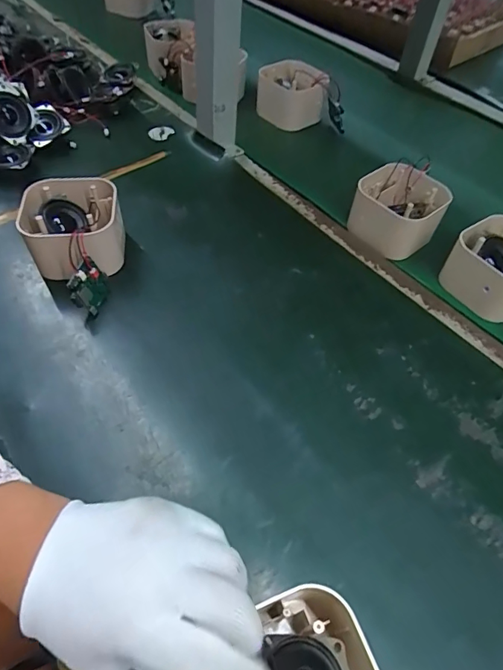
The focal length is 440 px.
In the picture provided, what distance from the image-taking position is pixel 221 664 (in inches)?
7.96

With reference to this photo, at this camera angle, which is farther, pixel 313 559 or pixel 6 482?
pixel 313 559

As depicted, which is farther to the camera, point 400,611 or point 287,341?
point 287,341

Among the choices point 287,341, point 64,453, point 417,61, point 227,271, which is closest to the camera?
point 64,453

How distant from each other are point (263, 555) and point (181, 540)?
0.096 metres

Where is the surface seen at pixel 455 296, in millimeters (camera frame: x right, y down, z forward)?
(219, -42, 473)

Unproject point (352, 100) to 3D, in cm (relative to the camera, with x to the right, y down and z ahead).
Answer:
(19.5, -45.4, 85.1)

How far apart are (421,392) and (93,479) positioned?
0.282 metres

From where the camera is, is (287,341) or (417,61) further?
(417,61)

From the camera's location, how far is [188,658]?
0.659ft

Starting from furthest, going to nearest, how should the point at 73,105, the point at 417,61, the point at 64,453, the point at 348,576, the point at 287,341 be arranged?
1. the point at 417,61
2. the point at 73,105
3. the point at 287,341
4. the point at 64,453
5. the point at 348,576

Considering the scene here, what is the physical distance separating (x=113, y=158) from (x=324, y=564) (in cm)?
54.9

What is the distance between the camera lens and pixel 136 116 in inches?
24.78

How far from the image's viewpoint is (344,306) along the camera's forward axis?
450mm

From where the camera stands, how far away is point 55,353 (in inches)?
15.72

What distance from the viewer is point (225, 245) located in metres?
0.490

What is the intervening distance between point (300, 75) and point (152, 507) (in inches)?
25.98

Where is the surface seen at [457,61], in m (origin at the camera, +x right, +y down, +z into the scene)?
(0.382, -0.509, 0.818)

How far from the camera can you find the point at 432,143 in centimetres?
89.0

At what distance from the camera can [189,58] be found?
68.0 cm

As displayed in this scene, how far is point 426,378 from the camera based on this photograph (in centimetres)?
39.9

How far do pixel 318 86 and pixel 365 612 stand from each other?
63.1cm

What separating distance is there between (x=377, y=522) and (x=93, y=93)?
0.670 meters
